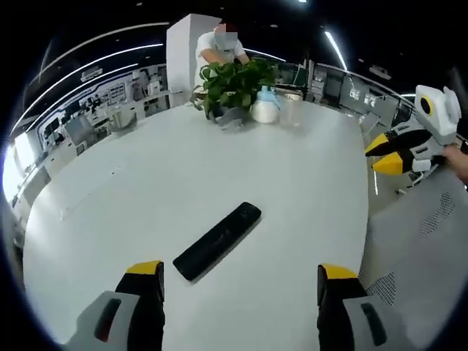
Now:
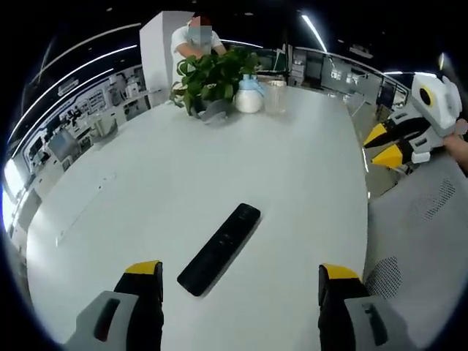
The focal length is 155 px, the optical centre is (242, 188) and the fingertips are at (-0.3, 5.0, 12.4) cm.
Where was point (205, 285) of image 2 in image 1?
[200, 271]
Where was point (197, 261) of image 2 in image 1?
[195, 248]
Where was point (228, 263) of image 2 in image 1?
[224, 255]
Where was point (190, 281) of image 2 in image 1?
[186, 266]
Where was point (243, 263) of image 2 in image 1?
[241, 257]
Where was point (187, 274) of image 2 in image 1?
[184, 259]
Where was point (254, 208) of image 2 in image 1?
[255, 208]
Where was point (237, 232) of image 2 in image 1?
[236, 227]
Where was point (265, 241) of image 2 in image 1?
[262, 239]
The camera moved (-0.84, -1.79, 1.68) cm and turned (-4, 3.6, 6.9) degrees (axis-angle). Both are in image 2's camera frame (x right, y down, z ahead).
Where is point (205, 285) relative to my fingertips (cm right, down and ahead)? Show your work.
Match in image 1: (200, 271)
Lens distortion: too large to triangulate
Estimated depth: about 15.8 cm
Right of the camera: about -4.5 cm
Down from the camera: about 11.9 cm
Offset = (right, down, depth) - fingertips = (-4.5, 11.9, 15.8) - (-0.3, 5.0, 12.4) = (-4.2, 6.9, 3.4) cm
Would closing now pinch that exact spot? no
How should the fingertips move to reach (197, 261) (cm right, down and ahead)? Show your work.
Match in image 1: (195, 248)
Lens distortion: too large to triangulate
Estimated depth: about 17.5 cm
Right of the camera: about -5.8 cm
Down from the camera: about 9.3 cm
Offset = (right, down, depth) - fingertips = (-5.8, 9.3, 17.5) - (-0.3, 5.0, 12.4) = (-5.5, 4.3, 5.1) cm
Would closing now pinch that exact spot? no
